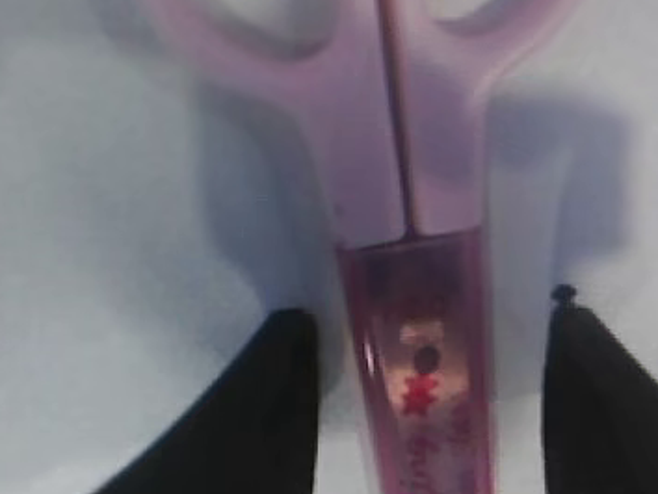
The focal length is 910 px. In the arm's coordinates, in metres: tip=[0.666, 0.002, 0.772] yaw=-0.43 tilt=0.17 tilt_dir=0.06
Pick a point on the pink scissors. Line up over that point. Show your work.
Pink scissors: at (387, 101)
Going straight down, the gripper lands at: (431, 371)
Offset right in the image ≈ -0.005 m
Offset up in the image ≈ 0.036 m
Image right, in the arm's axes = (cos(yaw), sin(yaw)) = (cos(-0.43), sin(-0.43)) = (0.909, -0.417)
Image up, in the arm's axes = (-sin(yaw), cos(yaw)) = (0.417, 0.909)
Move = offset right × image right + offset up × image up = -0.005 × (0.909, -0.417) + 0.036 × (0.417, 0.909) = (0.010, 0.035) m
New position = tip + move = (0.666, 0.002) + (0.010, 0.035) = (0.676, 0.037) m
Length of the move = √(0.010² + 0.035²) = 0.036 m
Lined up before moving (within 0.02 m)? 0.036 ≥ 0.02, so no
